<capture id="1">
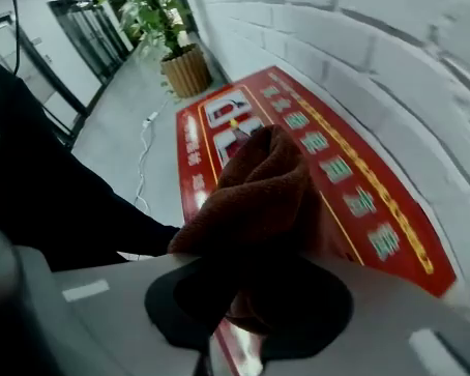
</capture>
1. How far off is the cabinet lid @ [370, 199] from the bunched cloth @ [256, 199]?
0.088 metres
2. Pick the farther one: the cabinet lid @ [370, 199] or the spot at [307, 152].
The spot at [307, 152]
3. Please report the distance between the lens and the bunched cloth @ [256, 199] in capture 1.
0.092 metres
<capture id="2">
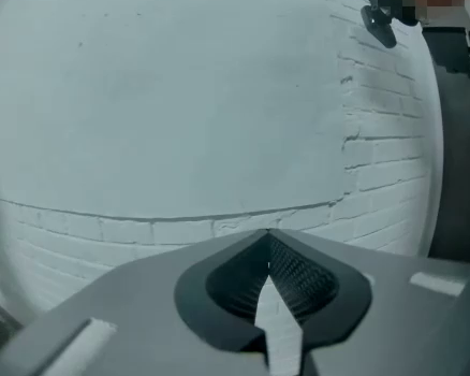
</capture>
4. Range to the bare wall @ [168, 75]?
0.238 metres
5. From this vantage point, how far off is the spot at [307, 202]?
0.294 metres
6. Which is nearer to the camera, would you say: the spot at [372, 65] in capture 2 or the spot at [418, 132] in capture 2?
The spot at [372, 65] in capture 2
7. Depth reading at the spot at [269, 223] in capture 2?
0.306 metres
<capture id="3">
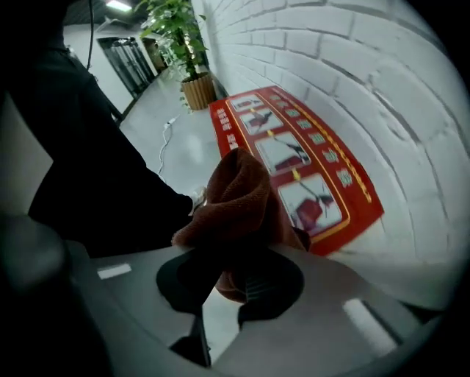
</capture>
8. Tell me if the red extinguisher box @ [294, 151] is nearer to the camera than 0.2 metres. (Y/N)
Y
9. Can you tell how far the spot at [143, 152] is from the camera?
1.067 metres
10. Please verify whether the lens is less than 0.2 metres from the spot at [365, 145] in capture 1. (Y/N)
Y
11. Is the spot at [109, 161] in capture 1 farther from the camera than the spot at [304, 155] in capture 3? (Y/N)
Y
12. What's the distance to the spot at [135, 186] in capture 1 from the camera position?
1.019 metres
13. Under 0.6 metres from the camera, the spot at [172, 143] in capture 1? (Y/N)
N
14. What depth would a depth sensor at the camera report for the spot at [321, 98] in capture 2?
0.244 metres
